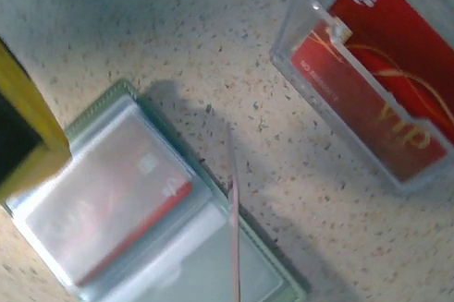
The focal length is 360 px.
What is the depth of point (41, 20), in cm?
21.8
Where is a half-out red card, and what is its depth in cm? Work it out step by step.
Position in the image: (404, 54)
Endpoints: (347, 125), (439, 35)
Span in pixels = √((439 − 347)² + (125 − 35)²) = 129 px
Real span ≈ 5.6 cm
Distance = focal length × real span ÷ span in pixels = 360 × 5.6 ÷ 129 = 15.6 cm
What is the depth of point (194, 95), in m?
0.204
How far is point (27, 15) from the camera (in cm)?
22.0
